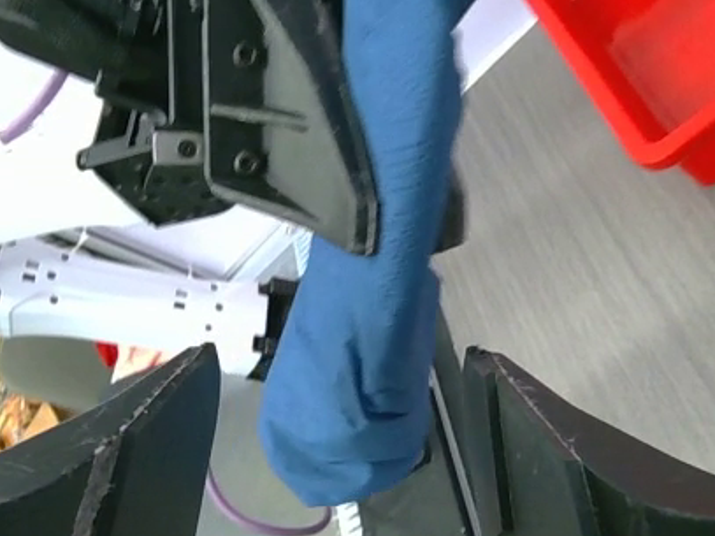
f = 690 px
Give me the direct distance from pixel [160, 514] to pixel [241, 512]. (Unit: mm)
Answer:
654 mm
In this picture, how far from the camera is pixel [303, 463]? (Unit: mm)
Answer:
178 mm
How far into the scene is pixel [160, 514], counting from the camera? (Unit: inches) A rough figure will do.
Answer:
4 in
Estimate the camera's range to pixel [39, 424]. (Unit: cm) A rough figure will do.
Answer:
245 cm
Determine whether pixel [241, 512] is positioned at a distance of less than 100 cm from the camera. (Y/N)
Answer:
Y
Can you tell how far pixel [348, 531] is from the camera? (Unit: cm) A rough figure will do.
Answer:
59 cm
